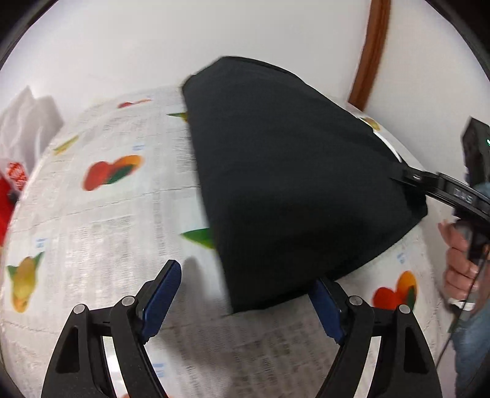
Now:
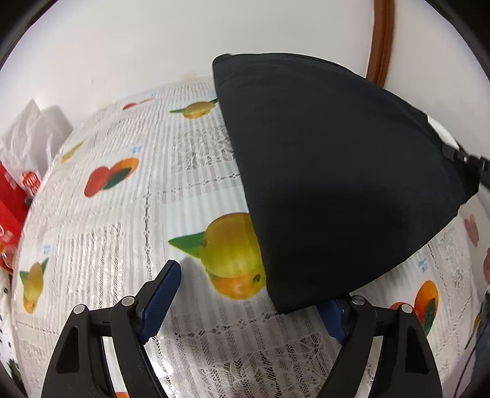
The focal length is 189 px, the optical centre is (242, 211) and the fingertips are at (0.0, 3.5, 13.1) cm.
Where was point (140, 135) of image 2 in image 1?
[142, 134]
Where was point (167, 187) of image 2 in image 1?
[176, 184]
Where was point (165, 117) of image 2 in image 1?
[165, 119]
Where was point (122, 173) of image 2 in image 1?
[125, 169]
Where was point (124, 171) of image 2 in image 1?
[128, 167]
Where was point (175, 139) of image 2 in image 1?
[178, 141]
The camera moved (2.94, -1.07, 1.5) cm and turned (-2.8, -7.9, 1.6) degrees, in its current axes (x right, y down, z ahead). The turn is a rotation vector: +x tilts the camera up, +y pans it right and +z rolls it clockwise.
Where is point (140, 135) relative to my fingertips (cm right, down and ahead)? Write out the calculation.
Match in image 1: (142, 134)
Lens distortion: noticeable, but triangulation still works here
With the camera's turn undone = (142, 134) rotated by (2.8, 7.9, -1.6) degrees = (170, 130)
Parallax in x = 170 − 140 = 30 px
Pixels from centre = 170 − 242 = -72 px
Depth = (focal length × move right − pixels from centre × move ahead) / parallax = (189 × 2.94 − (-72) × 1.5) / 30 = (555.66 − (-108)) / 30 = 663.66 / 30 = 22.1 cm
Right of the camera ≈ -14.3 cm
Down from the camera ≈ -10.6 cm
From the fingertips = (right, down, depth) − fingertips = (-14.3, -10.6, 22.1) − (0.0, 3.5, 13.1) = (-14.3, -14.1, 9.0) cm
Is that point where the fingertips would close? no
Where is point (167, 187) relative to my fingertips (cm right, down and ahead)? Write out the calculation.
Match in image 1: (176, 184)
Lens distortion: small
With the camera's turn undone = (176, 184) rotated by (2.8, 7.9, -1.6) degrees = (203, 177)
Parallax in x = 203 − 167 = 36 px
Pixels from centre = 203 − 242 = -39 px
Depth = (focal length × move right − pixels from centre × move ahead) / parallax = (189 × 2.94 − (-39) × 1.5) / 36 = (555.66 − (-58.5)) / 36 = 614.16 / 36 = 17.1 cm
Right of the camera ≈ -7.2 cm
Down from the camera ≈ -2.4 cm
From the fingertips = (right, down, depth) − fingertips = (-7.2, -2.4, 17.1) − (0.0, 3.5, 13.1) = (-7.2, -5.9, 4.0) cm
Is that point where the fingertips would close? no
